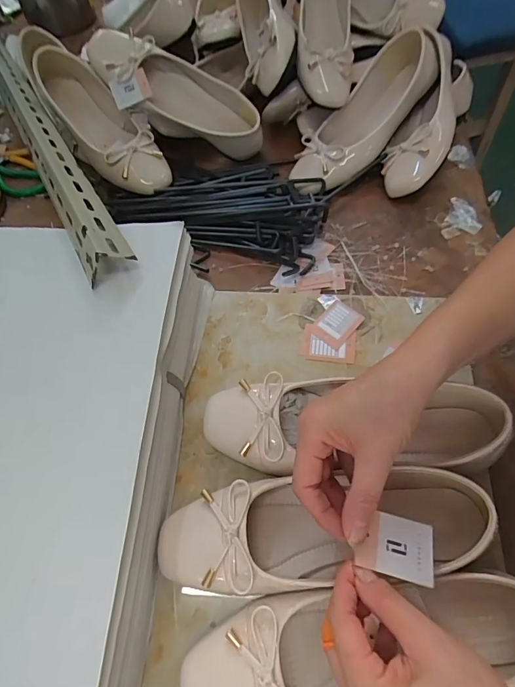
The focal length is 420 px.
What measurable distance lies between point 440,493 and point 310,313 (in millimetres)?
209

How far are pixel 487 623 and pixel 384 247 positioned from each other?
370mm

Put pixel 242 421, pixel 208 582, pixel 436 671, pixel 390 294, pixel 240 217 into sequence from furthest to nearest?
pixel 240 217 > pixel 390 294 > pixel 242 421 > pixel 208 582 > pixel 436 671

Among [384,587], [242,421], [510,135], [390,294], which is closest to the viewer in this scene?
[384,587]

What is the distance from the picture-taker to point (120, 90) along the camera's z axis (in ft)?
1.77

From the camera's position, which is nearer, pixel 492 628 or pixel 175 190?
pixel 492 628

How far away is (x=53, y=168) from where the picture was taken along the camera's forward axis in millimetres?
442

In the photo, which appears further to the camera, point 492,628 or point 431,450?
point 431,450

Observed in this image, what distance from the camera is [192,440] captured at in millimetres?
392

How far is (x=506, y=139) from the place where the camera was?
1.40m

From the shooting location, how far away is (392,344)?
426mm

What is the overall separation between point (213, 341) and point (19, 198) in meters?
0.38

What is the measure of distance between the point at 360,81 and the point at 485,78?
820 millimetres

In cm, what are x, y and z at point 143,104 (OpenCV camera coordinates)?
(-14.9, -31.2, 54.7)

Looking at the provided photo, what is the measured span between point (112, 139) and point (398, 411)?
1.792 ft

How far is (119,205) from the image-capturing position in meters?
0.55

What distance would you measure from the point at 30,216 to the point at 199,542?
1.570 feet

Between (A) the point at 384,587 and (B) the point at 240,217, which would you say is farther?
(B) the point at 240,217

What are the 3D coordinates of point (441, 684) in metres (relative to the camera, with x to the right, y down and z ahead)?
(0.091, 0.169, 0.209)

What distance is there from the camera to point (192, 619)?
0.33 metres

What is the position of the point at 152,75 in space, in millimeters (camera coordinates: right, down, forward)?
(-143, -367, 573)

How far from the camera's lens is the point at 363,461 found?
0.27 meters

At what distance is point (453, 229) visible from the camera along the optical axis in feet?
1.64
